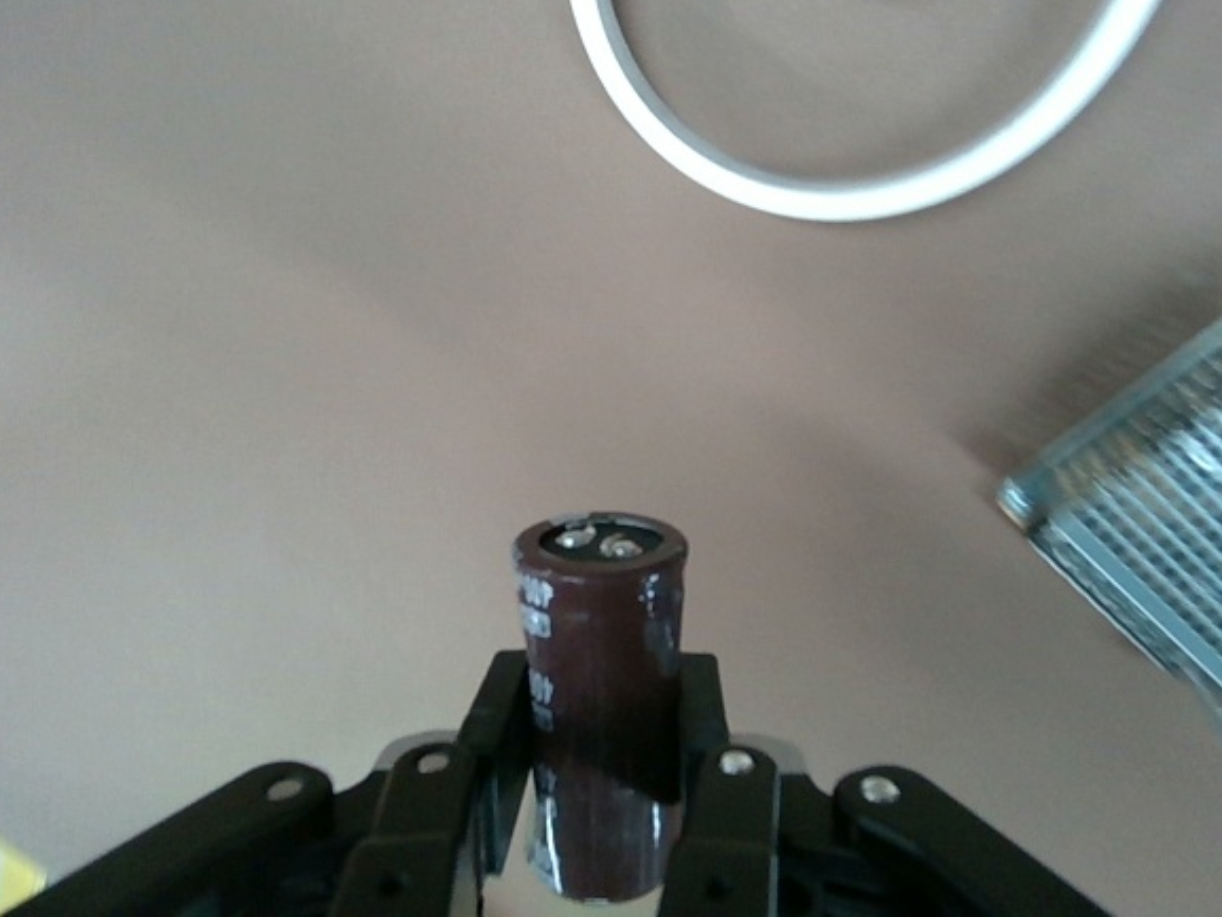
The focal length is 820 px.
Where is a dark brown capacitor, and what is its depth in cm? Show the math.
Pixel: (602, 632)
Endpoints: (530, 707), (680, 707)
Size in pixels = 680 − 530 = 150 px
Physical size ≈ 2.6 cm
Distance = focal length × physical size / size in pixels = 820 × 2.6 / 150 = 14.2 cm
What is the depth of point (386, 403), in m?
0.341
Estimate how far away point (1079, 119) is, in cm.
23.7
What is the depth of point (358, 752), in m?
0.434
